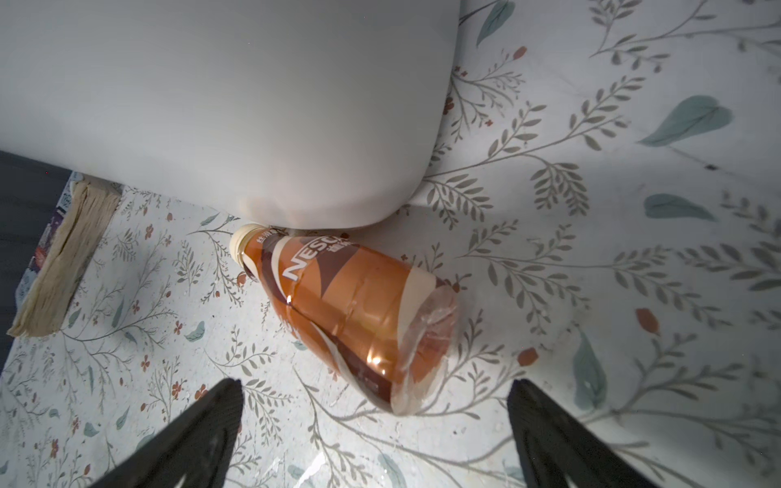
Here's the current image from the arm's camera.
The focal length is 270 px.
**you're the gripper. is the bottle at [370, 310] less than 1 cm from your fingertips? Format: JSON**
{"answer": false}

